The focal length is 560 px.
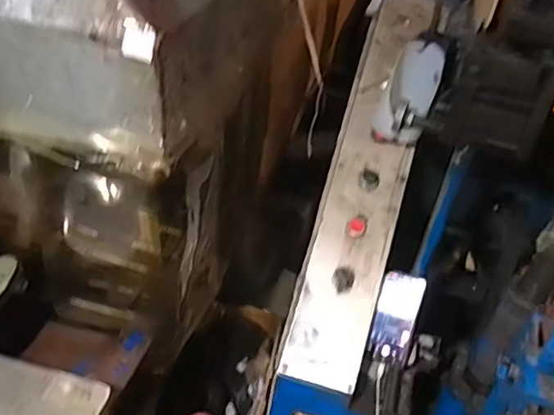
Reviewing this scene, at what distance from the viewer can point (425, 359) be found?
38.71 inches

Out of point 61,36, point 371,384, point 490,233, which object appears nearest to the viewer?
point 61,36

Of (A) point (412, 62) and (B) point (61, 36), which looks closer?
(B) point (61, 36)

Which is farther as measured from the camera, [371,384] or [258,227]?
[258,227]

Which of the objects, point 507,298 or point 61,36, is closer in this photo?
point 61,36

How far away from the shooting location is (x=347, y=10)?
229.3cm

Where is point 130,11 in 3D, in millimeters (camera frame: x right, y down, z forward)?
(-145, -193, 563)

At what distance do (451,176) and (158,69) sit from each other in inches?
19.54

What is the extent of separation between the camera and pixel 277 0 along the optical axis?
3.231ft

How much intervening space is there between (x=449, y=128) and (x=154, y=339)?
0.532 m

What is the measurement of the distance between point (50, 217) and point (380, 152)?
1.805 feet

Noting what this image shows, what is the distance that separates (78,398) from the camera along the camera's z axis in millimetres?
688

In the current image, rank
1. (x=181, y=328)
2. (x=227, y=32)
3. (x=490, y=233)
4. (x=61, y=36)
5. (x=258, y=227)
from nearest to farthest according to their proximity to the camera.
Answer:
(x=61, y=36) → (x=227, y=32) → (x=181, y=328) → (x=490, y=233) → (x=258, y=227)

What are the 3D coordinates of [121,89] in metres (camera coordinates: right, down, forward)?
(-0.164, -0.124, 0.597)

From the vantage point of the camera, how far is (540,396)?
62.5 centimetres

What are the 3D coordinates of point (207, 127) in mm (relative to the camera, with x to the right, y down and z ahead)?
(-92, -105, 746)

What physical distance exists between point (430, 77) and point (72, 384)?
0.713 metres

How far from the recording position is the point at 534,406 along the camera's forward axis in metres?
0.624

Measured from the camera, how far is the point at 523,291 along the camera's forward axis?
0.806m

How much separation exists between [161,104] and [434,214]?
0.501m

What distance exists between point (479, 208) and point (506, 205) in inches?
2.02

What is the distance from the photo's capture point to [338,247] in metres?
0.960

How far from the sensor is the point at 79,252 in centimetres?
82.2
